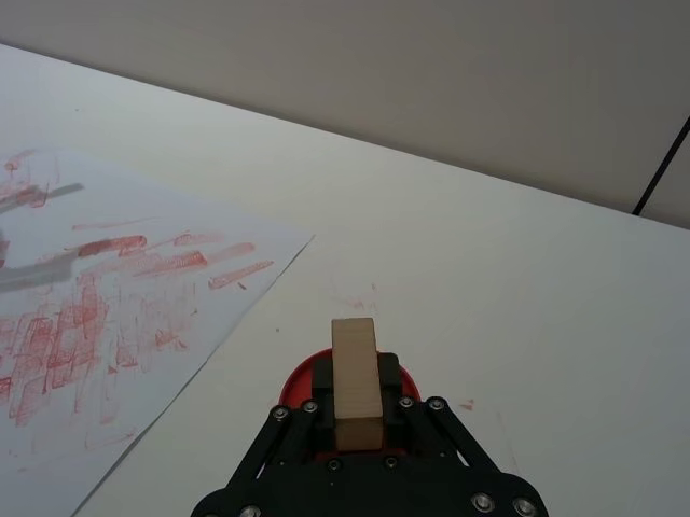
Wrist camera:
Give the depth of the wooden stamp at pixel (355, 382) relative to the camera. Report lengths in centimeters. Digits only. 15.1
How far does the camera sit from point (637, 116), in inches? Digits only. 12.3
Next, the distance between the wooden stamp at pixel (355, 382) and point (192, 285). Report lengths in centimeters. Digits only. 14.6
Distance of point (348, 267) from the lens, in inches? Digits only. 10.8
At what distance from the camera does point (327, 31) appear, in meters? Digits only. 0.372
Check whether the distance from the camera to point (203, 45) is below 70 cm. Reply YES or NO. YES.
